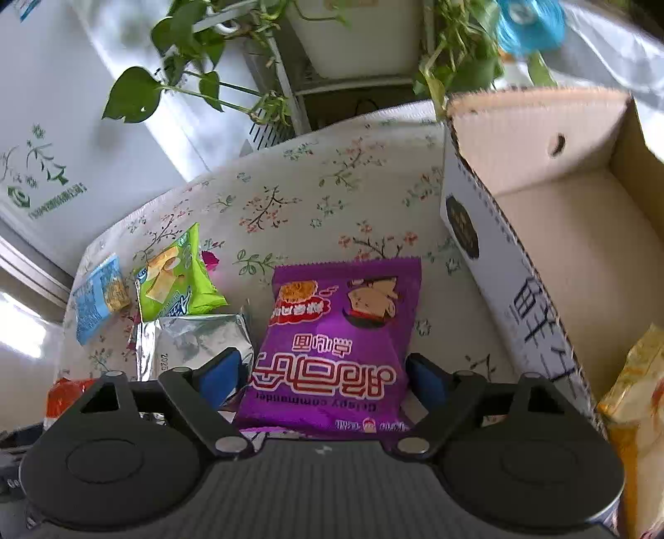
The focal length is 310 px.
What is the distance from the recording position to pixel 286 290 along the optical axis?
0.165 metres

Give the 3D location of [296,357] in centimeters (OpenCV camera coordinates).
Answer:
(-1.1, 3.1, 12.4)

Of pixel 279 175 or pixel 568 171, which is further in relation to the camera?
pixel 279 175

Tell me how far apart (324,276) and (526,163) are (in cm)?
14.7

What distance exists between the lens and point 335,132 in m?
0.282

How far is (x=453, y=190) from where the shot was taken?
15.1 cm

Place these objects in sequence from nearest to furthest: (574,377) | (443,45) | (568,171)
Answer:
(574,377) < (568,171) < (443,45)

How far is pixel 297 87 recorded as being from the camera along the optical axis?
0.440 metres

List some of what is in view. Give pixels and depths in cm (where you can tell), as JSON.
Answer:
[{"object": "open cardboard box", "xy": [490, 257], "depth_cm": 13.2}, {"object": "purple packet", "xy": [336, 331], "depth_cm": 12.9}, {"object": "yellow packet", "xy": [639, 398]}]

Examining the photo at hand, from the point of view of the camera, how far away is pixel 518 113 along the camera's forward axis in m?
0.123

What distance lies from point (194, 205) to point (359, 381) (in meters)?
0.245

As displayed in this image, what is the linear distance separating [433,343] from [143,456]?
14.5 cm

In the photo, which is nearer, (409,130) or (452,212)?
(452,212)

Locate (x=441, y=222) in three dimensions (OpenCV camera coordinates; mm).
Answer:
(80, -41, 195)

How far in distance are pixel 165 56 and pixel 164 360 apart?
0.286 m

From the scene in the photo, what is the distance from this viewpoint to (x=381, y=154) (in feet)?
0.814

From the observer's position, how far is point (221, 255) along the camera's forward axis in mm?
229

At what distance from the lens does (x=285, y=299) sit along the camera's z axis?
0.516 feet
